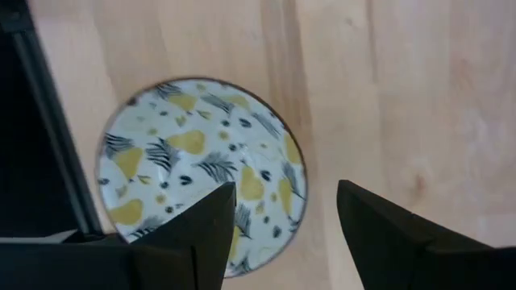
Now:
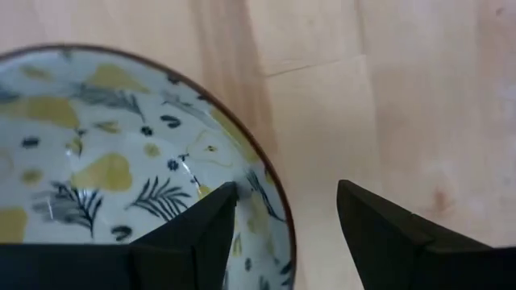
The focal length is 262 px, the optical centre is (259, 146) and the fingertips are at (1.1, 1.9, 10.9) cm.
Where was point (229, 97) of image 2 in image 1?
[285, 106]
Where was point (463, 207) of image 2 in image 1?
[435, 188]
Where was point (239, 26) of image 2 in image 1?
[295, 62]
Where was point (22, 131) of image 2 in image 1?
[164, 107]
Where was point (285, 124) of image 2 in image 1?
[320, 125]
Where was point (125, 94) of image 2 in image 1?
[231, 104]
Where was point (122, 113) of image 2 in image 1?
[219, 110]
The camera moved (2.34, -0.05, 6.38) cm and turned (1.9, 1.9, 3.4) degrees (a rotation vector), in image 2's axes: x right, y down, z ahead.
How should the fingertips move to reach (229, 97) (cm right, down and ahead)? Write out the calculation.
Match in image 1: (285, 106)
Lens distortion: small
Without the rotation = (285, 106) rotated by (-1.9, -1.9, -3.4) degrees = (274, 114)
Disparity in x = 274 − 229 = 45 px
Pixels from centre = 274 − 259 = 15 px
Depth = (focal length × move right − pixels from centre × move ahead) / disparity = (262 × 2.34 − 15 × 6.38) / 45 = (613.08 − 95.7) / 45 = 517.38 / 45 = 11.5 cm
Right of the camera = (x − centre x) × depth / focal length = (229 − 259) × 11.5 / 262 = -1.3 cm
Down from the camera = (y − centre y) × depth / focal length = (97 − 146) × 11.5 / 262 = -2.2 cm
Offset = (right, down, depth) − fingertips = (-1.3, -2.2, 11.5) − (1.1, 1.9, 10.9) = (-2.4, -4.1, 0.6) cm
Would closing now pinch that exact spot? no
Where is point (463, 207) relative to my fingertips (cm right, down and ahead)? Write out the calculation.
Match in image 1: (435, 188)
Lens distortion: small
Without the rotation = (435, 188) rotated by (-1.9, -1.9, -3.4) degrees = (426, 186)
Disparity in x = 426 − 463 = -37 px
Pixels from centre = 426 − 259 = 167 px
Depth = (focal length × move right − pixels from centre × move ahead) / disparity = (262 × 2.34 − 167 × 6.38) / (-37) = (613.08 − 1065.46) / (-37) = -452.38 / (-37) = 12.2 cm
Right of the camera = (x − centre x) × depth / focal length = (463 − 259) × 12.2 / 262 = 9.5 cm
Down from the camera = (y − centre y) × depth / focal length = (207 − 146) × 12.2 / 262 = 2.8 cm
Offset = (right, down, depth) − fingertips = (9.5, 2.8, 12.2) − (1.1, 1.9, 10.9) = (8.4, 0.9, 1.3) cm
Would closing now pinch that exact spot? no
